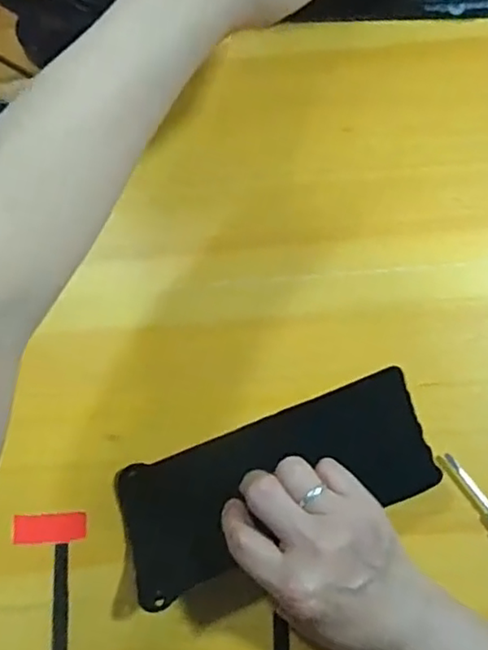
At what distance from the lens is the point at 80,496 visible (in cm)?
40.1

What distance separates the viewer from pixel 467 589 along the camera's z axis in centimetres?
38.3

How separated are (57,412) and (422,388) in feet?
0.797

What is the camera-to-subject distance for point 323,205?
453 mm

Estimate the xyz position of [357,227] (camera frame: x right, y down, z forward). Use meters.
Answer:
(0.082, -0.070, 0.449)

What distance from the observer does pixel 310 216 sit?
1.476 ft

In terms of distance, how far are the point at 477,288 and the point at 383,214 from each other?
8.5 cm

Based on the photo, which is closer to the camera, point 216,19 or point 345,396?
point 216,19

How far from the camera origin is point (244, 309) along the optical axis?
429mm

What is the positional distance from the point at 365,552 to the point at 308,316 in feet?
0.537

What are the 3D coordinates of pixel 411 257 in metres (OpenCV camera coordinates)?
(0.119, -0.047, 0.441)

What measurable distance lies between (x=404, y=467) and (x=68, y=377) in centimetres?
22.7

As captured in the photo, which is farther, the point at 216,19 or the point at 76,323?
the point at 76,323

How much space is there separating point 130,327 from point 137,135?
13.7cm

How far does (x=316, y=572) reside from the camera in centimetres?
32.0

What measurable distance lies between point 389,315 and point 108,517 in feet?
0.760

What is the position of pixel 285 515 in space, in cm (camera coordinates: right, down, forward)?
(2.3, 10.5, 33.7)

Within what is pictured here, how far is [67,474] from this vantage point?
40.3 centimetres

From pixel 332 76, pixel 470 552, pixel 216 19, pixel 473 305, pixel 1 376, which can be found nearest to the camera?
pixel 1 376

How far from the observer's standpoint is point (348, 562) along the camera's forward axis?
0.325 metres

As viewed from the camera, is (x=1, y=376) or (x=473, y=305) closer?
(x=1, y=376)

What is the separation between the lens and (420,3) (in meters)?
0.480

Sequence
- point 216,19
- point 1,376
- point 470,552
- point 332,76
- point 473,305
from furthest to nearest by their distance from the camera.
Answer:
1. point 332,76
2. point 473,305
3. point 470,552
4. point 216,19
5. point 1,376
